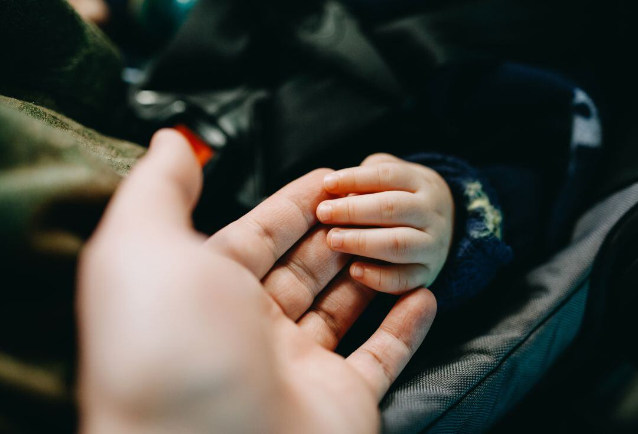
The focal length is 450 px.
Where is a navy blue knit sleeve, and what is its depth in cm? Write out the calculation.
Pixel: (468, 232)
Edge pixels: (463, 161), (472, 296)
Apparent size = √((472 − 463)² + (296 − 161)²) = 135 px
True size ≈ 5.8 cm
Depth = focal length × true size ÷ apparent size = 450 × 5.8 ÷ 135 = 19.3 cm
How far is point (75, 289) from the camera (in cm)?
12.5
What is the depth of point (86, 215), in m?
0.131
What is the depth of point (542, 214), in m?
0.246
